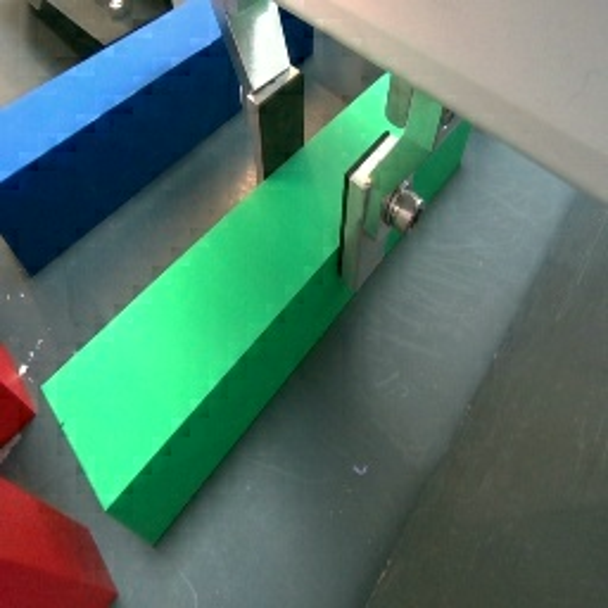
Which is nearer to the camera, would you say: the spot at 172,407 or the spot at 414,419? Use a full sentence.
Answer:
Between the spot at 172,407 and the spot at 414,419, the lens is nearest to the spot at 172,407.
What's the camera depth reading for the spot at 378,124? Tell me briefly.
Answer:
The spot at 378,124 is at a depth of 17.2cm.
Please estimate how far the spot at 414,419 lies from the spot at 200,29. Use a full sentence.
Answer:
From the spot at 414,419 to the spot at 200,29 it is 17.8cm.
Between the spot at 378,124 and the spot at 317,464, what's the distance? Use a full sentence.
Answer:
The real-world distance between the spot at 378,124 and the spot at 317,464 is approximately 11.7cm.
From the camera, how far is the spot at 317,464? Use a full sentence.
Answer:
In camera coordinates, the spot at 317,464 has a depth of 13.2cm.
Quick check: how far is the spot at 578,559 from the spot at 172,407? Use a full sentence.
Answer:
In the real scene, the spot at 578,559 and the spot at 172,407 are separated by 10.7cm, point to point.
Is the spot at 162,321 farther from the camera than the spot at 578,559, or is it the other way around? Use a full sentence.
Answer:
As for the spot at 162,321 and the spot at 578,559, the farther away is the spot at 162,321.
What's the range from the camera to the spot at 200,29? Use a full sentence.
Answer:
The spot at 200,29 has a depth from the camera of 19.3cm.
